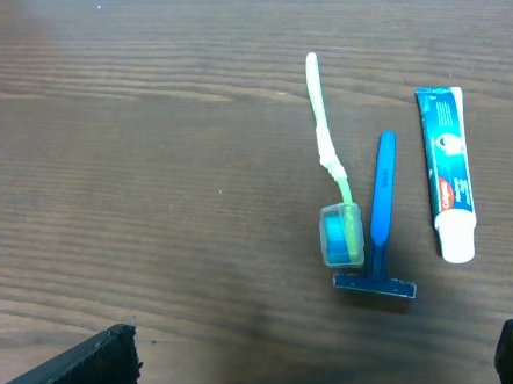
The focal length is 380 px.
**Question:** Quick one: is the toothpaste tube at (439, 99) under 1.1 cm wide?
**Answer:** No

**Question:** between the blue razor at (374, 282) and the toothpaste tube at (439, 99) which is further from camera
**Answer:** The toothpaste tube

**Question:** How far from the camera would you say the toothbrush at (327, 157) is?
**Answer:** 25.1 cm

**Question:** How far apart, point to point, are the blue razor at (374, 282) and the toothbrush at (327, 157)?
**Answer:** 9.4 cm

